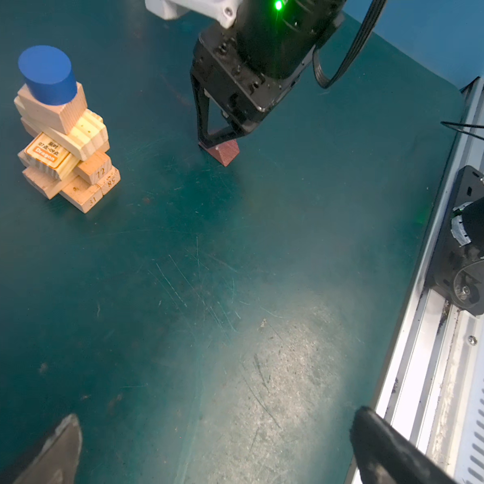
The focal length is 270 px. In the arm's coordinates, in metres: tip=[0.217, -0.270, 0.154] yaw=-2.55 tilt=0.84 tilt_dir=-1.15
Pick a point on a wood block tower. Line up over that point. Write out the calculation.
Wood block tower: pixel (68, 165)
Going straight down, the gripper lands at: (179, 398)
Gap right in the picture: about -0.097 m
Gap up in the picture: about 0.158 m
Picture right, in the arm's axes = (cos(yaw), sin(yaw)) = (cos(-2.55), sin(-2.55)) = (-0.830, -0.558)
Picture up, in the arm's axes = (-sin(yaw), cos(yaw)) = (0.558, -0.830)
Move = gap right * picture right + gap up * picture up = -0.097 * (-0.830, -0.558) + 0.158 * (0.558, -0.830) = (0.169, -0.077) m
New position = tip + move = (0.217, -0.270) + (0.169, -0.077) = (0.386, -0.347) m
Distance to move = sqrt(0.169^2 + (-0.077)^2) = 0.186 m
Lined up before moving (within 0.02 m)? 0.186 >= 0.02, so no
